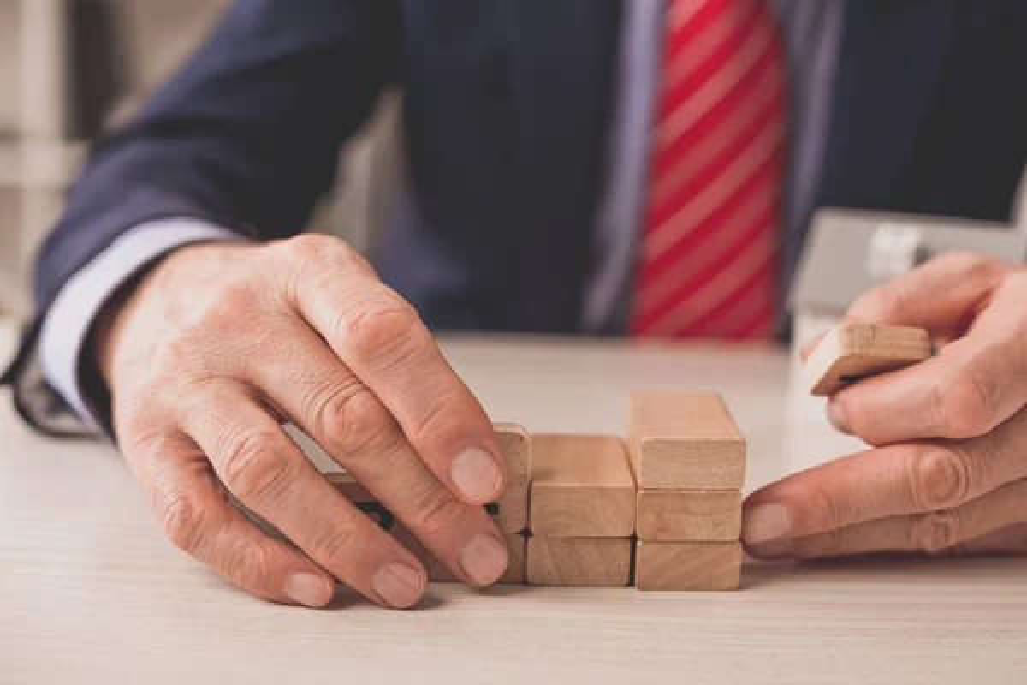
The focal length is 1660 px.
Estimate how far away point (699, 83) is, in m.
0.688
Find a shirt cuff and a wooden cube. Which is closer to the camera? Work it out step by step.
Shirt cuff: pixel (100, 291), depth ≈ 50.0 cm
Wooden cube: pixel (863, 353), depth ≈ 42.3 cm
Compare the depths: 42.3 < 50.0
Closer to the camera: wooden cube
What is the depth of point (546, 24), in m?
0.689
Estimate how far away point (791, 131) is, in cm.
71.0
